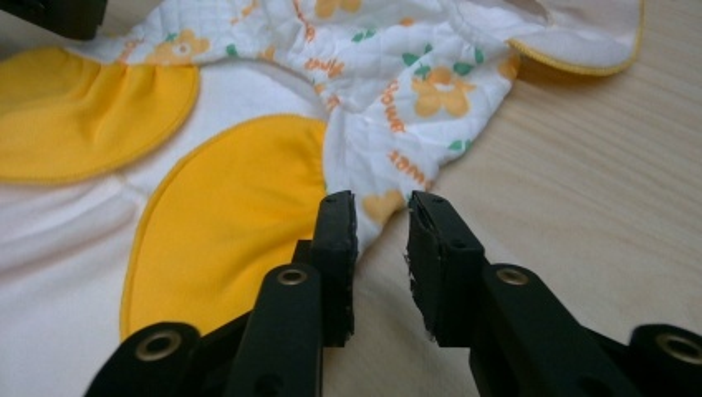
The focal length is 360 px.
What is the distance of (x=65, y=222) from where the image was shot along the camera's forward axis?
14.2cm

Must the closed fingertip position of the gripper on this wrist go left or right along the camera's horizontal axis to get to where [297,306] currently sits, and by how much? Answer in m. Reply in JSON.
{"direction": "left", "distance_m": 0.018}

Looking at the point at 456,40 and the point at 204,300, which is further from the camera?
the point at 456,40

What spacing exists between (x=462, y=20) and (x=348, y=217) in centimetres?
12.7

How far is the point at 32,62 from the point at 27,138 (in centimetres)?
5.8

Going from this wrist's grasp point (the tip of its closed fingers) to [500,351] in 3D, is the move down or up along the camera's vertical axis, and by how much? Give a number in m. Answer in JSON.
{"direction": "down", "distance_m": 0.020}

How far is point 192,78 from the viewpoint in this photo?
180 mm

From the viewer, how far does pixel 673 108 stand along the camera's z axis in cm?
16.3

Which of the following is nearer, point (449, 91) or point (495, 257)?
point (495, 257)

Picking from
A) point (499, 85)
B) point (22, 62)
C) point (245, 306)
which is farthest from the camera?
point (22, 62)

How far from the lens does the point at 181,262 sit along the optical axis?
12.5 centimetres

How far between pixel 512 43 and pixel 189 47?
6.36 inches

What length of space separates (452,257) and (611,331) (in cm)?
8.6

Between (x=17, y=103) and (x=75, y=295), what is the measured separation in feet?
0.352

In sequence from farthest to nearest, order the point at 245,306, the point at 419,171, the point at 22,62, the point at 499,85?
1. the point at 22,62
2. the point at 499,85
3. the point at 419,171
4. the point at 245,306

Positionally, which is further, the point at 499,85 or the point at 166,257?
the point at 499,85

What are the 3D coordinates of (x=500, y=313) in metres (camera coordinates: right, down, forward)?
(0.025, 0.019, 0.060)

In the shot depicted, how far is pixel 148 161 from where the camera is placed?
156mm

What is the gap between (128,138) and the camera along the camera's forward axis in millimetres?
158

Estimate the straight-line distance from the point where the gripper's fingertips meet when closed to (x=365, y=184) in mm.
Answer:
22

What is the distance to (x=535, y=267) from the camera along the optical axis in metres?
0.129

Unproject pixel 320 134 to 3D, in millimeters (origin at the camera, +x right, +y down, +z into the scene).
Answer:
(-12, -26, 150)

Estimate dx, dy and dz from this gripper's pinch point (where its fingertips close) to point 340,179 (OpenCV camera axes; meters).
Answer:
(-0.013, -0.014, 0.026)

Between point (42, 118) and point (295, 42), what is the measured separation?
4.75 inches

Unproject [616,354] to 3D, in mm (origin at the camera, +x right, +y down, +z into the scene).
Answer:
(46, 27, 61)

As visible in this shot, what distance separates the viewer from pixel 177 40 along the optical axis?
193mm

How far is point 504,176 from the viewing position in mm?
149
